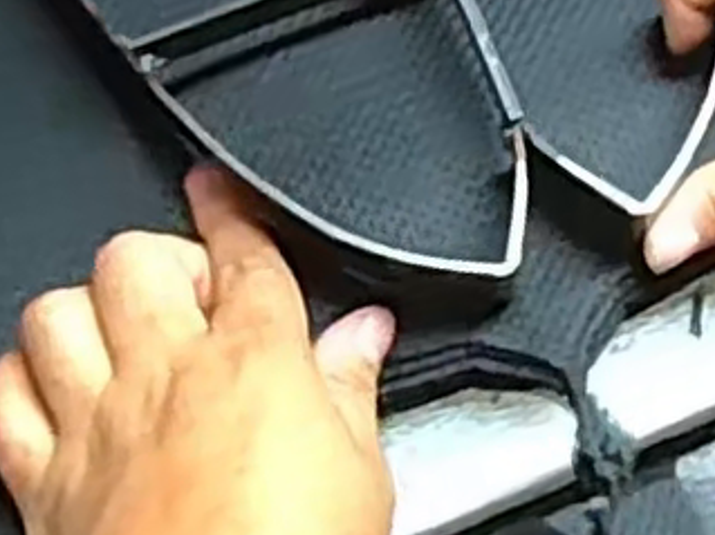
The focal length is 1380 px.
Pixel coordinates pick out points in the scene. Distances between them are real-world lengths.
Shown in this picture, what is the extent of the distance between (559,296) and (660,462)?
7.9 cm

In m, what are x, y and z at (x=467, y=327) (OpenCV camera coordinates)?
(0.031, 0.017, 0.395)

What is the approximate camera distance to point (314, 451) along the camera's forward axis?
0.349 metres

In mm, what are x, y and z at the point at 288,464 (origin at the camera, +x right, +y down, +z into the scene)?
(-15, 47, 344)

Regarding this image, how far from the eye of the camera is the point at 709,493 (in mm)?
429

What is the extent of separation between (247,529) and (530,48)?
0.559 feet

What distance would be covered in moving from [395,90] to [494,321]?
7.8 centimetres

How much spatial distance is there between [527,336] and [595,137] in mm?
65

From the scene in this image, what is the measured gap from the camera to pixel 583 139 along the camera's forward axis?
16.08 inches

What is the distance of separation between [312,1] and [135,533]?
0.554 feet

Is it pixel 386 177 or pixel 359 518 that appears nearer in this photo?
pixel 359 518

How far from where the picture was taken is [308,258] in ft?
1.315

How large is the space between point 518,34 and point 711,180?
0.261ft

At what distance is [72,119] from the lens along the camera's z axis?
422mm

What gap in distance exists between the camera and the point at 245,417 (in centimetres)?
34.6

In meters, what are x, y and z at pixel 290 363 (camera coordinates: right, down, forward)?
(-0.016, 0.024, 0.360)

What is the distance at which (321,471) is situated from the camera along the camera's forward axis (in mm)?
347

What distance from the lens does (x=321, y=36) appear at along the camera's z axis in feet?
1.381

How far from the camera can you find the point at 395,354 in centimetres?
39.7
